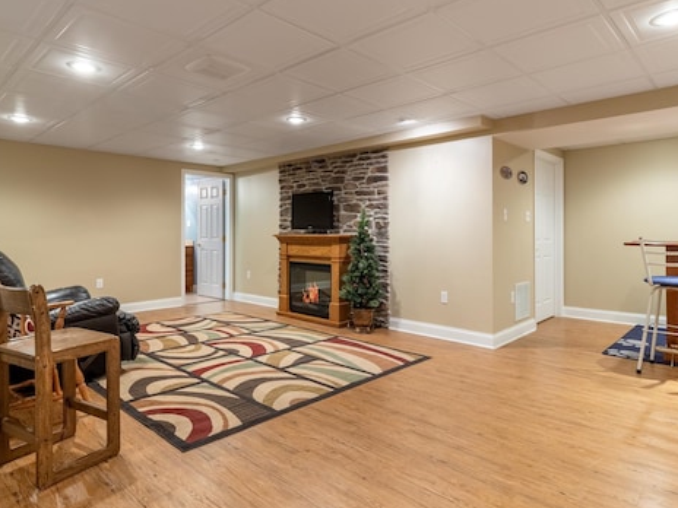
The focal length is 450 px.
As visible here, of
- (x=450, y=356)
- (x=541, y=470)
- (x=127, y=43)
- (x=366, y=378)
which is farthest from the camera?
(x=450, y=356)

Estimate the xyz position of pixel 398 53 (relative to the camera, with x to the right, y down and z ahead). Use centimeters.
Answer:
(37, -126, 276)

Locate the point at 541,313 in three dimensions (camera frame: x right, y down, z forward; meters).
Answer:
(2.63, 0.77, 5.76)

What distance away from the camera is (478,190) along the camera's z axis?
14.8ft

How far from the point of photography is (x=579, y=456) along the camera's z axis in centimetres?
229

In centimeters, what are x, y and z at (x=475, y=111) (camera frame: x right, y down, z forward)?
(126, -131, 406)

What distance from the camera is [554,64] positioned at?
2.92 m

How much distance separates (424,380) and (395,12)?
2.57 metres

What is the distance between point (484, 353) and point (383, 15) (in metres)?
3.16

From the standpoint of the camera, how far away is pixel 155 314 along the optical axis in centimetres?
618

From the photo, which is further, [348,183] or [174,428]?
[348,183]

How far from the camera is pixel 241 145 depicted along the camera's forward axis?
5630 millimetres

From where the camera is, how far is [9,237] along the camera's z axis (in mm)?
5396

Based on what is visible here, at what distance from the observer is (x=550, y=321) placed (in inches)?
227

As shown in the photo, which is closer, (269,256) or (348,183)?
(348,183)

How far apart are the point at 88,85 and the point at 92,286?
3516mm

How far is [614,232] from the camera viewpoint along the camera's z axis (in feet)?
18.7

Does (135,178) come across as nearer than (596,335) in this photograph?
No

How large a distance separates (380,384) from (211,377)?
1.31m

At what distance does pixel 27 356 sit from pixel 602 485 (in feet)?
8.79

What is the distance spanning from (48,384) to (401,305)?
3.80m

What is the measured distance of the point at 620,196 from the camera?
18.4ft

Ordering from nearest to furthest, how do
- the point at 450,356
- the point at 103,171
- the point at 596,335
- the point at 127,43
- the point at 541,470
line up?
the point at 541,470 → the point at 127,43 → the point at 450,356 → the point at 596,335 → the point at 103,171
